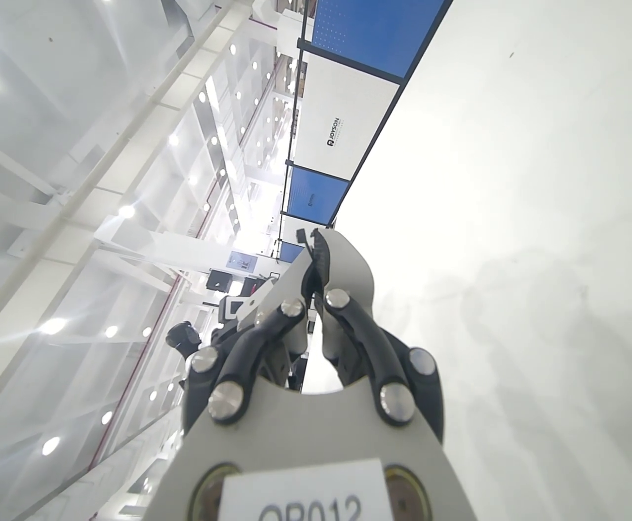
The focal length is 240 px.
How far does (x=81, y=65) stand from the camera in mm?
4140

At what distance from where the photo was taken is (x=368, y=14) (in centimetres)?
169.1

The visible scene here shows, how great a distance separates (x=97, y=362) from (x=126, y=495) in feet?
10.91

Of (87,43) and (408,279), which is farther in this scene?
(87,43)

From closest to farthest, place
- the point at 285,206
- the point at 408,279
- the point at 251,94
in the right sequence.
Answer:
the point at 408,279
the point at 285,206
the point at 251,94

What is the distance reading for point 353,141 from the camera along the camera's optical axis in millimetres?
2628

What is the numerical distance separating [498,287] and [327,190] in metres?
3.40

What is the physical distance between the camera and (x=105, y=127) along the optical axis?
477.9cm

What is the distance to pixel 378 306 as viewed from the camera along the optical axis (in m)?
0.27

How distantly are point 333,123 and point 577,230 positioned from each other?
2.77m

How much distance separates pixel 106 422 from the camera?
5523 millimetres

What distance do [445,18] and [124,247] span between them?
640.8 cm

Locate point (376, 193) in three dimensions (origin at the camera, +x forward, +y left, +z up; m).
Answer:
(0.384, -0.099, 0.097)

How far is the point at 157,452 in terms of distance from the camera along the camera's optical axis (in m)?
5.90

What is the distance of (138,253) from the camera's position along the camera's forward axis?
16.977 ft

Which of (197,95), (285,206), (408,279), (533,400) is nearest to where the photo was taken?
(533,400)

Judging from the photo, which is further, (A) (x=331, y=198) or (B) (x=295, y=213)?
(B) (x=295, y=213)

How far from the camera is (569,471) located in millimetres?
81

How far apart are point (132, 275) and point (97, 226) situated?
164.2 centimetres

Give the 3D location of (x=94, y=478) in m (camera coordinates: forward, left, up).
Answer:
(4.898, 5.157, -5.223)

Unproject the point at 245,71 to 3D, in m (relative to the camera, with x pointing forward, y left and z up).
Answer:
(7.284, 2.460, 5.870)

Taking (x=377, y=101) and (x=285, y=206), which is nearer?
(x=377, y=101)

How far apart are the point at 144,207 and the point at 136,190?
462 millimetres
